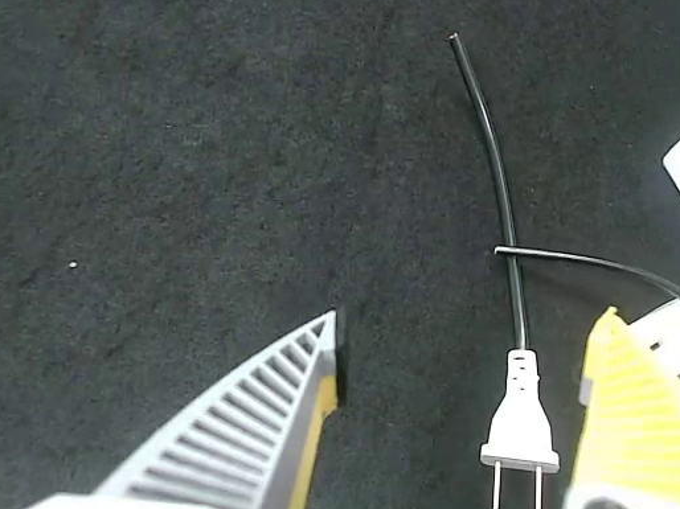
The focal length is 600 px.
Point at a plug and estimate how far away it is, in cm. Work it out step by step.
Location: (519, 444)
Edges: (488, 441), (549, 427)
Apparent span = sqrt((549 - 488)^2 + (441 - 427)^2) = 63 px
Physical span ≈ 2.0 cm
Depth = focal length * physical span / apparent span = 600 * 2.0 / 63 = 19.0 cm
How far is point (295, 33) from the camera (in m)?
0.251
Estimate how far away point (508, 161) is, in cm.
24.0
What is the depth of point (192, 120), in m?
0.235
